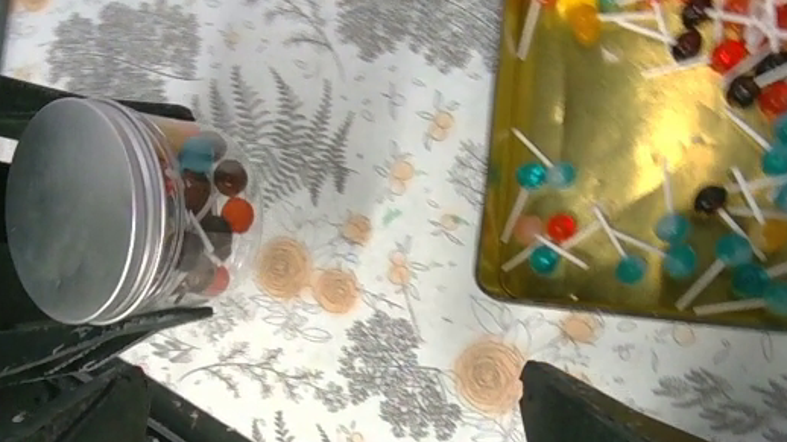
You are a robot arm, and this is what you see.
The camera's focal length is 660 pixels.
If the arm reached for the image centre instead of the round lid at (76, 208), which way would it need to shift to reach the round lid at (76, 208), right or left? left
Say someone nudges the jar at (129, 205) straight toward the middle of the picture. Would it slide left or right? right
